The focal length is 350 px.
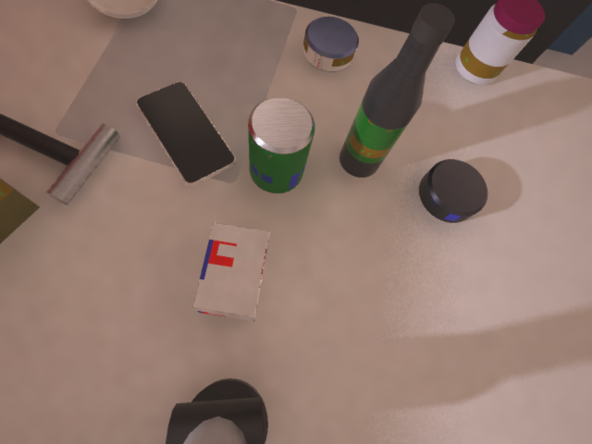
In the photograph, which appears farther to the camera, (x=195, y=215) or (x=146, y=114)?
(x=146, y=114)

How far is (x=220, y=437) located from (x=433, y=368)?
290mm

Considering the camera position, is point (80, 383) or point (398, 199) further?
point (398, 199)

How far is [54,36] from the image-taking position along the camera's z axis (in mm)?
519

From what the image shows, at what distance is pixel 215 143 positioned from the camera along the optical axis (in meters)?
0.477

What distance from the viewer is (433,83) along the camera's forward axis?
57.0 cm

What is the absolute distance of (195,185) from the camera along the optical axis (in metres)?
0.459

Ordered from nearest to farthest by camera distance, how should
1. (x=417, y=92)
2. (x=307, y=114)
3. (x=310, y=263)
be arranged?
1. (x=417, y=92)
2. (x=307, y=114)
3. (x=310, y=263)

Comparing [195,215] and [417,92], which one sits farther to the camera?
[195,215]

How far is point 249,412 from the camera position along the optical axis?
10.62 inches

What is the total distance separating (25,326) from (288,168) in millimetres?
338

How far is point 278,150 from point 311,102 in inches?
7.75

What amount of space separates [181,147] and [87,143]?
0.370ft

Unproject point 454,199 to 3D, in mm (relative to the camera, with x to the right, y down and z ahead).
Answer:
(209, -30, 458)

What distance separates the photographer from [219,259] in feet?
1.241

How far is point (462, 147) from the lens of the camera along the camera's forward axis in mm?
532

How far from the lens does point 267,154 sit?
1.238 feet

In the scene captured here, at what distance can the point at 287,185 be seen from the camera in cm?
44.8

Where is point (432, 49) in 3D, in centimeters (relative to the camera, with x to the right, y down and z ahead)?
(11.9, -15.0, 30.4)

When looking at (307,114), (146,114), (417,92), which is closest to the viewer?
(417,92)

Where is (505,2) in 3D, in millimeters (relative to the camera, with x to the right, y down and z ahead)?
(292, -306, 485)

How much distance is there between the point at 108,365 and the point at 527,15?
693mm

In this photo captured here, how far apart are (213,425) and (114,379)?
0.629 feet
